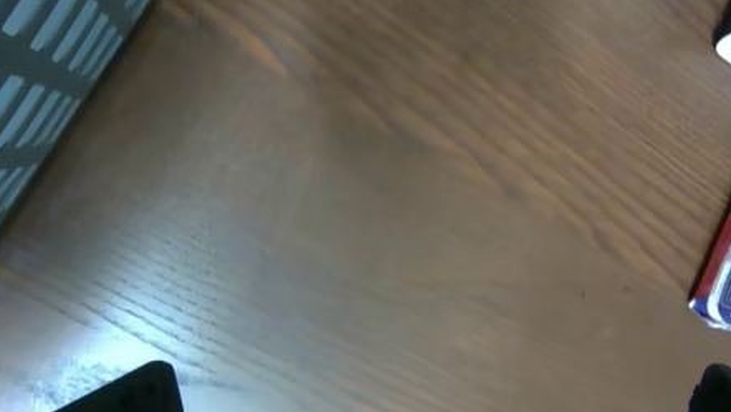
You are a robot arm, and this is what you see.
What distance separates the surface at (338, 316) from the camera? In centimeters, please.
34.9
Checking: how far is the surface at (410, 98) from my camera right now? In centimeters, please.
35.2
For the log: distance between the surface at (473, 191) and the surface at (410, 98)? In centimeters, please.
7.6
Please compute the straight-line distance between the surface at (338, 316) and the surface at (409, 396). In centimeters, please.
7.4
distance camera the surface at (473, 191)
In centimeters, please.
36.3
Estimate depth: the surface at (692, 60). In centimeters, please.
39.2
